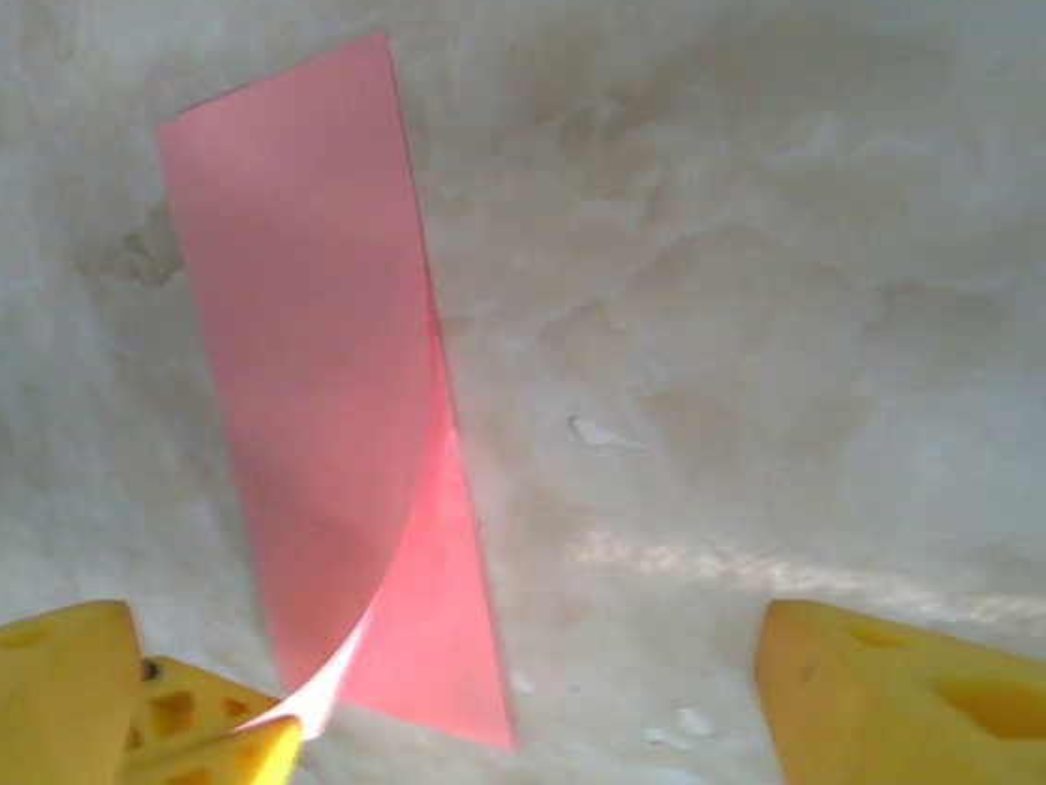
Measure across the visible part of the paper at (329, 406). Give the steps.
Actual span ≈ 19.6 cm
Opposite edges: (270, 79), (385, 713)
Apparent span = √((385 − 270)² + (713 − 79)²) = 644 px
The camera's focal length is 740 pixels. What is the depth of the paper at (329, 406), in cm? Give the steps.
Distance = focal length × actual span ÷ apparent span = 740 × 19.6 ÷ 644 = 22.5 cm
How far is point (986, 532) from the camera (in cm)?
13.0
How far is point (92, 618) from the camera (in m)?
0.084
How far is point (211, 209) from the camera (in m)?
0.230
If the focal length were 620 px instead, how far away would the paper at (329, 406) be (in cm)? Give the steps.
Distance = focal length × actual span ÷ apparent span = 620 × 19.6 ÷ 644 = 18.9 cm
